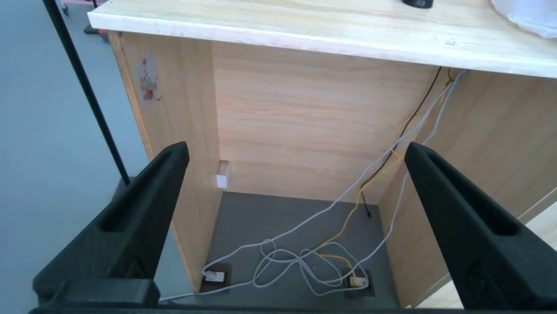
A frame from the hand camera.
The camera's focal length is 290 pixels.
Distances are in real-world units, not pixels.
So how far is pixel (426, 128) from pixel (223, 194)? 0.89 m
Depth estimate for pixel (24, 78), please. 1.82 m
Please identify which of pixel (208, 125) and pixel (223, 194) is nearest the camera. pixel (208, 125)
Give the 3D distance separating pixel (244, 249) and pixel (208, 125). 0.55 m
